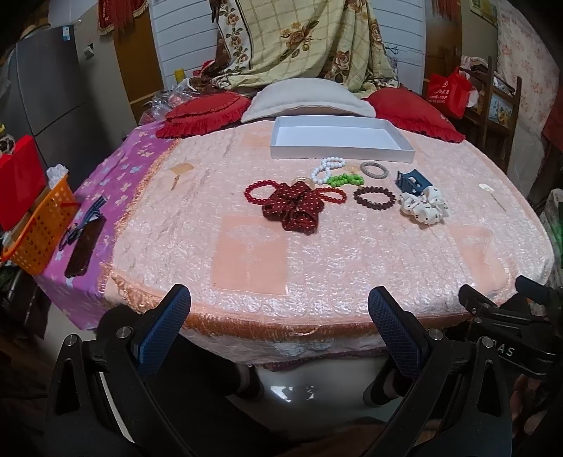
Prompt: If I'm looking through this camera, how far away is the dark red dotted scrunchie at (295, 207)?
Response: 31.9 centimeters

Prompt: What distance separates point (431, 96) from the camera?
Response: 96.5 centimeters

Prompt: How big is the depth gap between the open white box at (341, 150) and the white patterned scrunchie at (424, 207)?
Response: 15.1 centimeters

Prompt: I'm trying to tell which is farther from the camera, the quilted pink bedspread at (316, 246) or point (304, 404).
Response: Point (304, 404)

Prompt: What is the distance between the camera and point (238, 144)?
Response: 53.5 centimeters

